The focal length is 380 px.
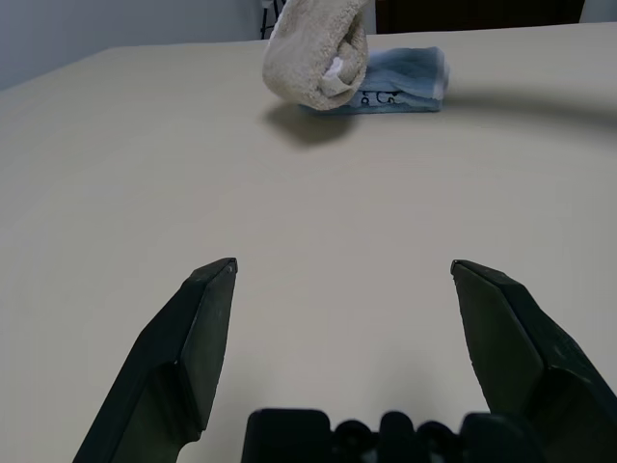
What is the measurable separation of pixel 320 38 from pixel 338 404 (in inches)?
12.79

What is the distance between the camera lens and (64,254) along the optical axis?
325mm

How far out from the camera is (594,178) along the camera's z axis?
289 millimetres

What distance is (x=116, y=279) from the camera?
287 mm

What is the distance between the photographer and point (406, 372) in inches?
7.53

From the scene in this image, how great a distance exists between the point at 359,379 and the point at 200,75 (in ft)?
2.25

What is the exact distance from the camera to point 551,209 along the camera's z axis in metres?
0.27

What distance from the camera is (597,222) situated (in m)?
0.25

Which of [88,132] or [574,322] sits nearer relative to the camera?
[574,322]

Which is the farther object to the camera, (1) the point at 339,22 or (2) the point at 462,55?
(2) the point at 462,55

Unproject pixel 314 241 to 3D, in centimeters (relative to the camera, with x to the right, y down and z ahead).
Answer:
(0.5, 0.5, 28.1)

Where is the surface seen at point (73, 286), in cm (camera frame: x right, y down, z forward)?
(-17.8, 4.0, 28.7)

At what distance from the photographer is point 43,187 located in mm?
439

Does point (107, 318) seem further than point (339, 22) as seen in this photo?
No

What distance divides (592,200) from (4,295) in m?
0.45

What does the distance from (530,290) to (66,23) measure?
3.986 ft

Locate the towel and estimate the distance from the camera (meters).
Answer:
(316, 56), 0.365 meters

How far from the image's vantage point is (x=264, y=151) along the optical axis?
422 millimetres
